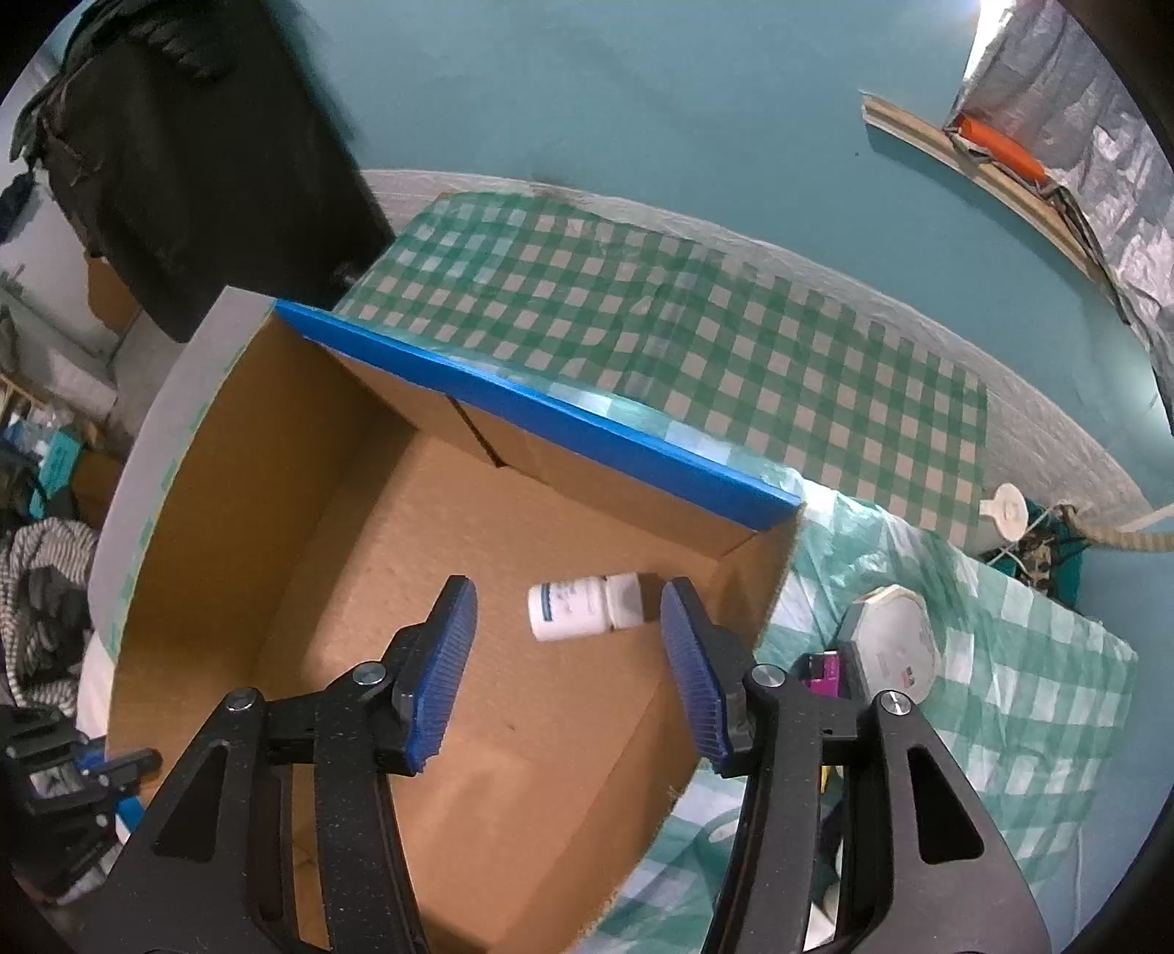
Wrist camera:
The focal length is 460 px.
How wide is the bottle at (588, 604), for grasping purposes?
[1] 40 millimeters
[2] 27 millimeters
-> [2] 27 millimeters
Sanity check: how long is the bottle at (588, 604) really?
[1] 29 millimeters
[2] 10 millimeters
[3] 51 millimeters
[4] 17 millimeters
-> [3] 51 millimeters
Determine whether the green checked cloth at (544, 289) or the bottle at (588, 604) is closer to the camera.
[1] the bottle
[2] the green checked cloth
-> [1] the bottle
